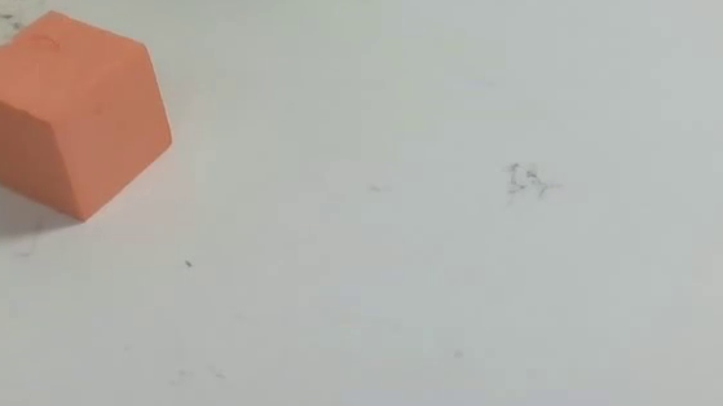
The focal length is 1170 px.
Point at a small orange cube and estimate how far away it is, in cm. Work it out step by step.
Position in the image: (57, 95)
Edge pixels: (15, 37), (122, 188)
Size in pixels = √((122 - 15)² + (188 - 37)²) = 185 px
True size ≈ 4.8 cm
Depth = focal length · true size / size in pixels = 1170 · 4.8 / 185 = 30.4 cm
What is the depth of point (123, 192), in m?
0.317
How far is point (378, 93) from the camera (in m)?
0.342
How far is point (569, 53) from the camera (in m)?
0.351
